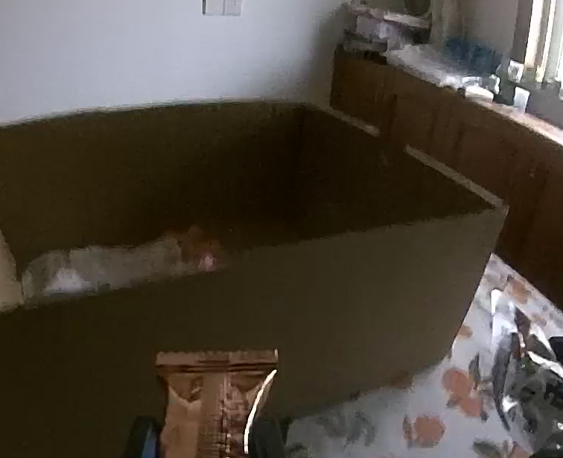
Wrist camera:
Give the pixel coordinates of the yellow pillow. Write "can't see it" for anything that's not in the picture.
can't see it
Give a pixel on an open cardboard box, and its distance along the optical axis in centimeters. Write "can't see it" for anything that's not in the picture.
x=212, y=298, 17cm
